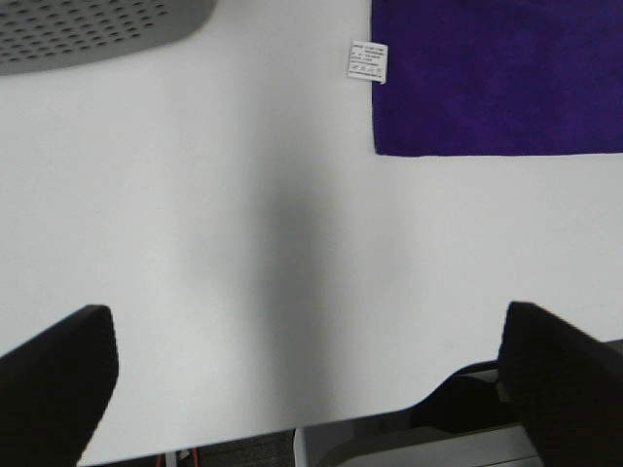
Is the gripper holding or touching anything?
No, the gripper's dark fingers are open with nothing between them.
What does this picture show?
It shows a white table seen from above with a purple cloth, part of a grey perforated object and the two dark fingers of an open gripper.
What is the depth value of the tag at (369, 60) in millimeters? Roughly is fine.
351 millimetres.
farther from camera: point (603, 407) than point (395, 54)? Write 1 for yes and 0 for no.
0
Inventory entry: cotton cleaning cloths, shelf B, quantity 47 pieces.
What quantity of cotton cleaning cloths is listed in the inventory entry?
47 pieces
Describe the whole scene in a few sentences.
A white tabletop fills most of the view, with a dark purple cloth bearing a small white printed label at the upper right and part of a grey perforated object at the upper left. Two dark gripper fingers reach in from the lower corners, and a soft shadow runs down the middle of the table. Beyond the table's lower edge there are some dark and grey objects.
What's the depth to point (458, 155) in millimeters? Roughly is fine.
366 millimetres.
